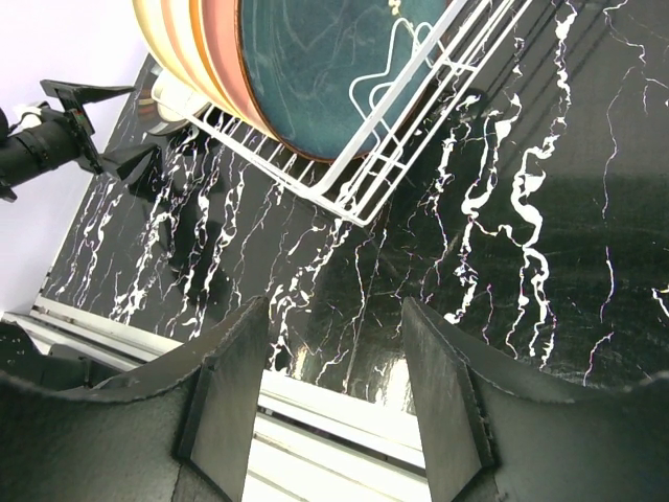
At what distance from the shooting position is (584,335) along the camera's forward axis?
27.6 cm

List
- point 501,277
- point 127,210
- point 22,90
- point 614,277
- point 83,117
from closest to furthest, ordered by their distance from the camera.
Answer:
point 614,277 → point 501,277 → point 83,117 → point 127,210 → point 22,90

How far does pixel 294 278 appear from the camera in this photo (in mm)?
416

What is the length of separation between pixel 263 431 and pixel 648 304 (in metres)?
0.319

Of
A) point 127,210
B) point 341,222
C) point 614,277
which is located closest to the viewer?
point 614,277

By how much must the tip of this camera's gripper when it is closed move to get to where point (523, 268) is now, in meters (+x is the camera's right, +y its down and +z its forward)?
(0.142, -0.010, 0.161)

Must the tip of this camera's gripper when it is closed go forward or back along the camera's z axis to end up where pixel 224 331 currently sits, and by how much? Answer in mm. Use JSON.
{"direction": "back", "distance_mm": 39}

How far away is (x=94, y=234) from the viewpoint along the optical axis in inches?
25.33

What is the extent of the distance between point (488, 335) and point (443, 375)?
23.3cm

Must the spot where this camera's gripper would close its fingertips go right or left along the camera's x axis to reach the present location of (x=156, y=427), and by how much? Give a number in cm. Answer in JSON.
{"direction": "left", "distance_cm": 2.5}

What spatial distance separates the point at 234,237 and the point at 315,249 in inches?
4.64

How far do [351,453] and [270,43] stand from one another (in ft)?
1.031

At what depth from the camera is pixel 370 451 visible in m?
0.322

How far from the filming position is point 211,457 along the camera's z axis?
8.5 centimetres

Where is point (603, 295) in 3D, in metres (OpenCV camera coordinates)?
(0.182, 0.027, 0.279)

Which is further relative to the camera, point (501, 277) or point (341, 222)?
point (341, 222)

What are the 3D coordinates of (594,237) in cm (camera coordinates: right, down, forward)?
(18.5, -1.3, 29.3)

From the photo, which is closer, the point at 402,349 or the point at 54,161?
the point at 402,349

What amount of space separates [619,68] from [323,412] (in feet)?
1.225

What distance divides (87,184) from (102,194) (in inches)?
3.92

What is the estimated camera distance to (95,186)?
2.282 feet

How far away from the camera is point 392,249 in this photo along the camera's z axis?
372 mm

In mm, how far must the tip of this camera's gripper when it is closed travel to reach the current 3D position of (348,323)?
223

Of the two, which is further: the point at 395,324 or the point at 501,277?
the point at 395,324

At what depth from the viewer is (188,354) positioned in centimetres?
9.3

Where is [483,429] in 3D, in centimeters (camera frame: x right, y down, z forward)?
(2.5, 3.0, 6.9)

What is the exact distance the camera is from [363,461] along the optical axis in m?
0.319
